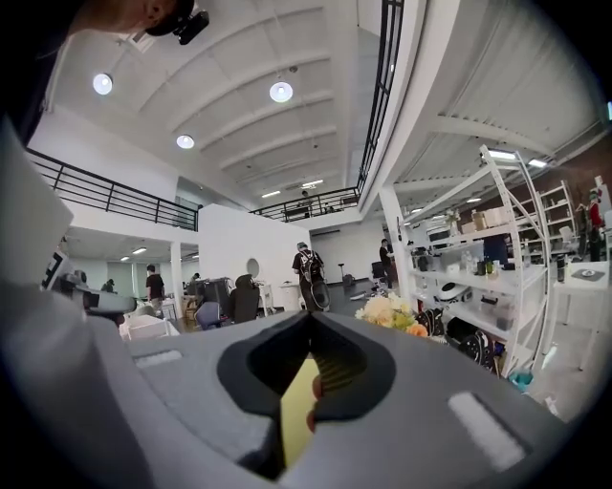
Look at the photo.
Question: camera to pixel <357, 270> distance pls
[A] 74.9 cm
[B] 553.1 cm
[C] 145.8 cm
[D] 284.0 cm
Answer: B

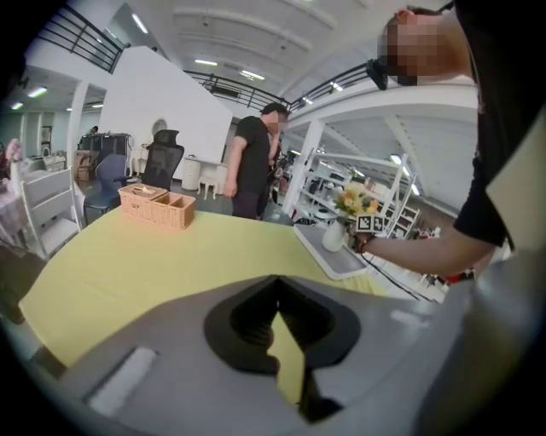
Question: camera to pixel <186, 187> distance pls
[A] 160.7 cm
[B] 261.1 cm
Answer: B

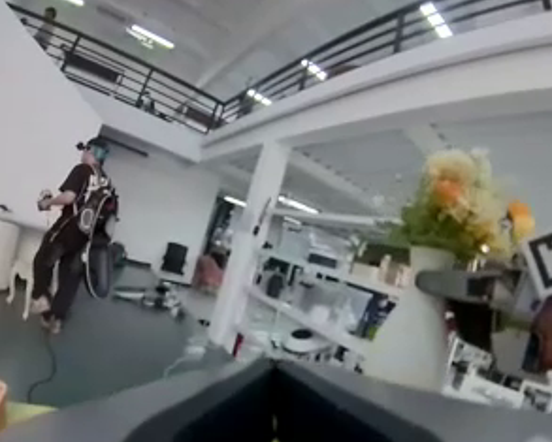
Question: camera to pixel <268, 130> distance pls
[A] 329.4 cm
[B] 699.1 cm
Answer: A

